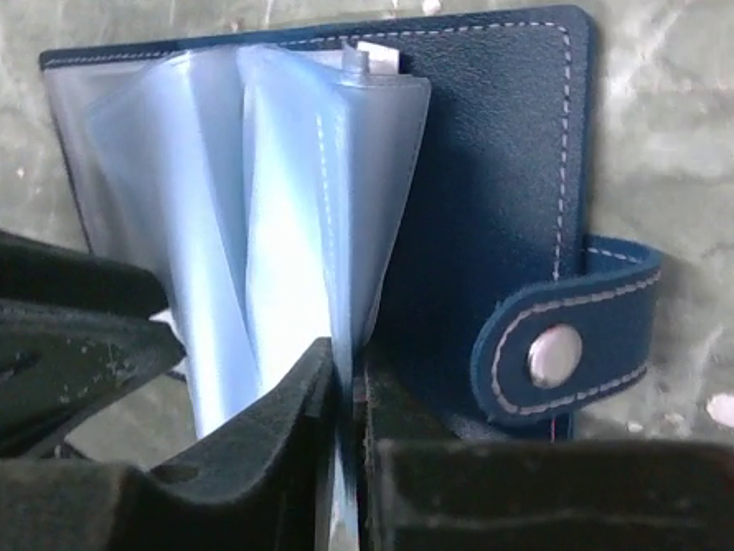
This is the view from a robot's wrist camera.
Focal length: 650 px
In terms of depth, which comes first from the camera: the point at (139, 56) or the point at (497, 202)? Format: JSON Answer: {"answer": "point at (497, 202)"}
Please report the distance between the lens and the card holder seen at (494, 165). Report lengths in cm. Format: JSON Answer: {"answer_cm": 12.5}
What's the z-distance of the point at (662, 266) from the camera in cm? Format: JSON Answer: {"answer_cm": 11.8}
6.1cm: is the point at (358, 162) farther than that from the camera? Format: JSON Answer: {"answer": true}
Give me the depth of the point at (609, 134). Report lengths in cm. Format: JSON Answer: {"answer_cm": 11.6}
